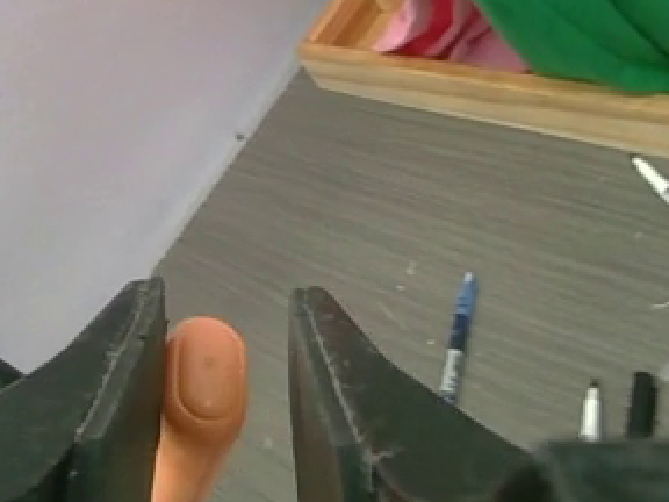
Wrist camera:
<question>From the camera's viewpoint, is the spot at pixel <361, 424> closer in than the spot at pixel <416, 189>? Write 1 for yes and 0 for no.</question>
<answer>1</answer>
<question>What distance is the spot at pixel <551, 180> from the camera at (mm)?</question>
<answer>684 millimeters</answer>
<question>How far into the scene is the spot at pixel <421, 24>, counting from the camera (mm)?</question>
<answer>697 millimeters</answer>
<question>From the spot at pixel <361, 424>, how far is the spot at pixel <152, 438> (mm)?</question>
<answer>52 millimeters</answer>
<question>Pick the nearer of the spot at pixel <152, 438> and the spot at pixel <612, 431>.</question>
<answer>the spot at pixel <152, 438></answer>
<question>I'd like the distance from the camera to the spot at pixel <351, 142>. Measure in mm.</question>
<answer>800 millimeters</answer>
